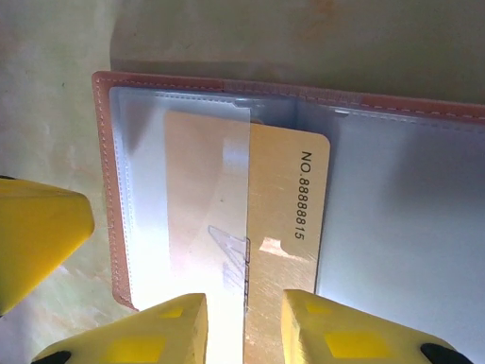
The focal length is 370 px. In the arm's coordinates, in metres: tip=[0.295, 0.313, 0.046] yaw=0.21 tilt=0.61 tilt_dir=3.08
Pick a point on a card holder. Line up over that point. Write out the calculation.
Card holder: pixel (424, 221)
Going straight down, the gripper lands at: (278, 275)
Offset right in the image ≈ 0.036 m
Offset up in the image ≈ 0.024 m
Image right, in the arm's axes = (cos(yaw), sin(yaw)) = (cos(0.21), sin(0.21)) = (0.978, 0.208)
Image up, in the arm's axes = (-sin(yaw), cos(yaw)) = (-0.208, 0.978)
Move = offset right * image right + offset up * image up = 0.036 * (0.978, 0.208) + 0.024 * (-0.208, 0.978) = (0.030, 0.031) m
New position = tip + move = (0.295, 0.313) + (0.030, 0.031) = (0.325, 0.344) m
Distance to move = sqrt(0.030^2 + 0.031^2) = 0.043 m
Already lined up (within 0.02 m)? 0.043 >= 0.02, so no
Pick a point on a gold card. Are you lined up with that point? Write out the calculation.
Gold card: pixel (282, 213)
Going straight down, the gripper lands at: (278, 275)
Offset right in the image ≈ 0.001 m
Offset up in the image ≈ 0.020 m
Image right, in the arm's axes = (cos(yaw), sin(yaw)) = (cos(0.21), sin(0.21)) = (0.978, 0.208)
Image up, in the arm's axes = (-sin(yaw), cos(yaw)) = (-0.208, 0.978)
Move = offset right * image right + offset up * image up = 0.001 * (0.978, 0.208) + 0.020 * (-0.208, 0.978) = (-0.003, 0.020) m
New position = tip + move = (0.295, 0.313) + (-0.003, 0.020) = (0.292, 0.333) m
Distance to move = sqrt((-0.003)^2 + 0.020^2) = 0.02022 m
Lined up (within 0.02 m)? 0.02022 >= 0.02, so no
